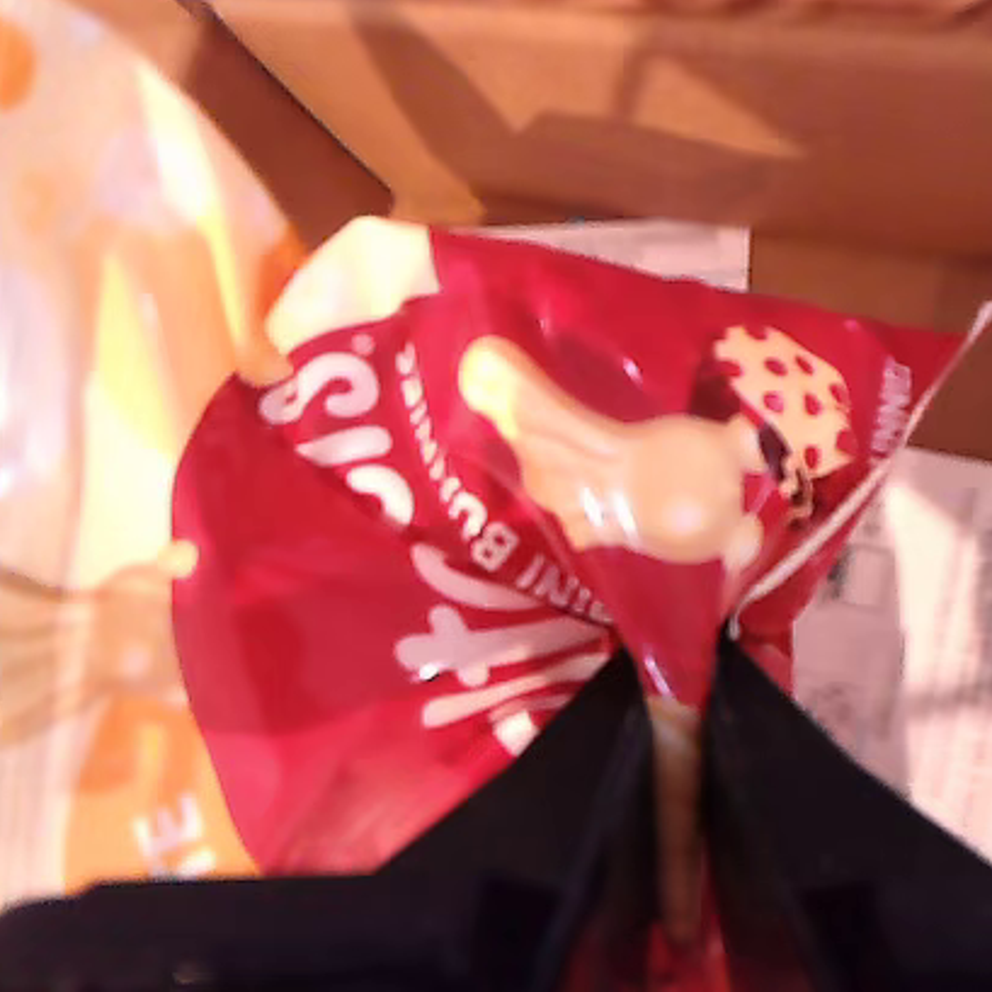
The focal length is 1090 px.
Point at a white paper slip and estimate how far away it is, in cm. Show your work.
Location: (707, 253)
Opposite edges: (483, 232), (749, 260)
Span in the image = √((749 − 483)² + (260 − 232)²) = 267 px
Real span ≈ 5.8 cm
Distance from the camera = focal length × real span / span in the image = 1090 × 5.8 / 267 = 23.7 cm
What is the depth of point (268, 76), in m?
0.207
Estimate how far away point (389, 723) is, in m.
0.119
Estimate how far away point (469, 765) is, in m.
0.117
